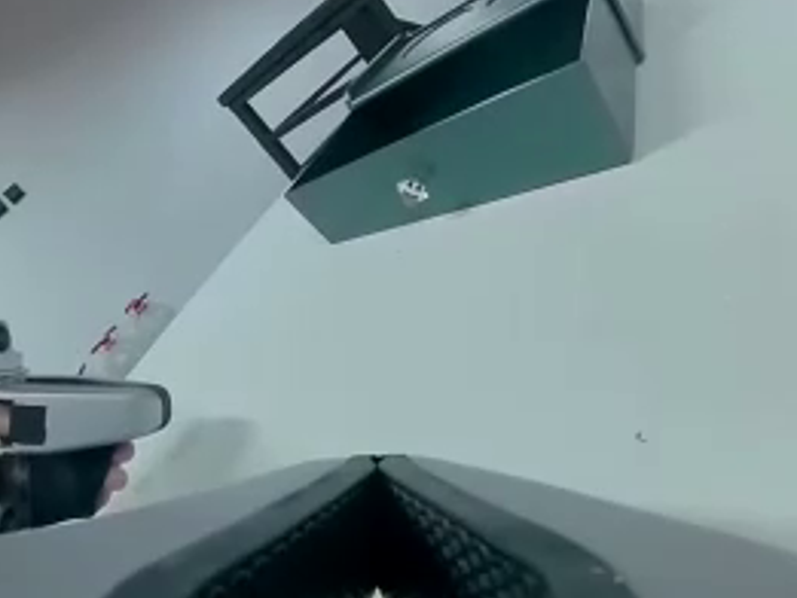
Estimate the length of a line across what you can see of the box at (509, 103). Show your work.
True size ≈ 26.7 cm
Edge pixels: (314, 224), (639, 24)
Size in pixels = sqrt((639 - 314)^2 + (224 - 24)^2) = 382 px
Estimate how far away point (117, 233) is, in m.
2.475
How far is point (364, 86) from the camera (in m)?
0.414
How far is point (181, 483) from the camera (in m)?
0.245
